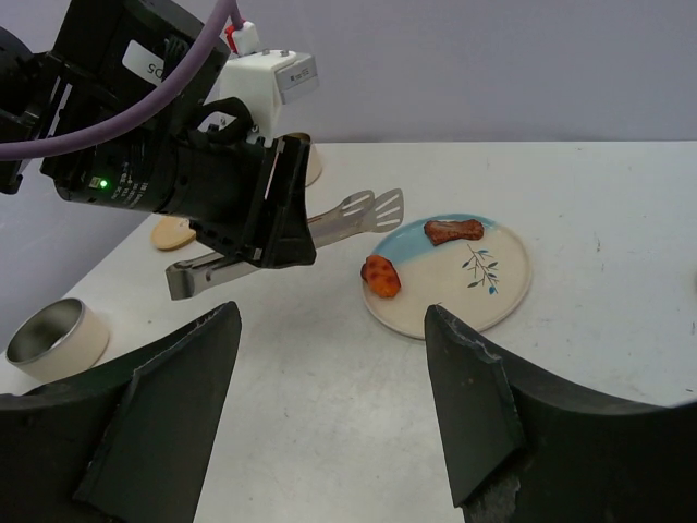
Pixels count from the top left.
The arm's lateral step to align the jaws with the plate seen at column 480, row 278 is 0.162 metres right.
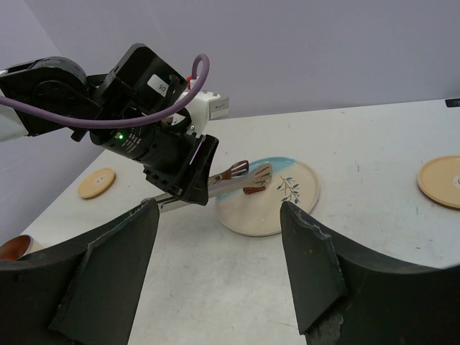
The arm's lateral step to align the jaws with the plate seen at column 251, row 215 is 0.045 metres right.
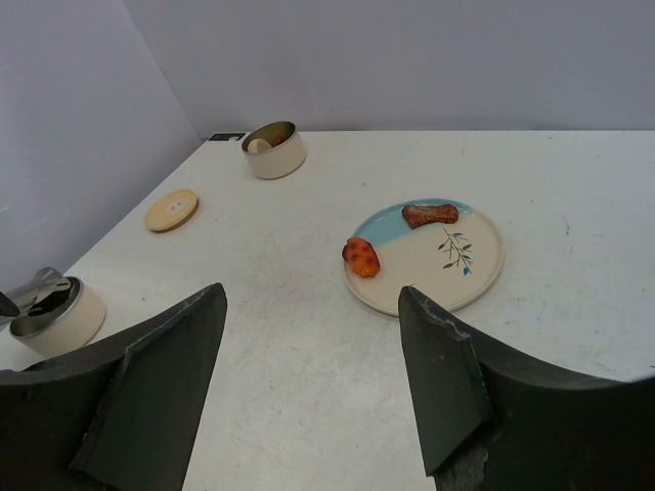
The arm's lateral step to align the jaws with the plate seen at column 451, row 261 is 0.161 metres right.
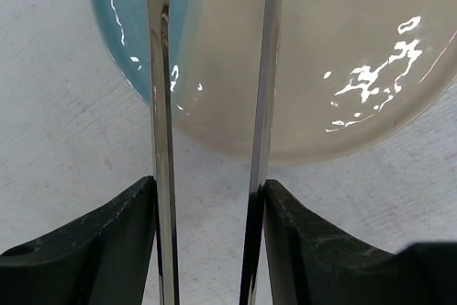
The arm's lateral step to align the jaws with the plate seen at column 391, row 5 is 0.089 metres right.
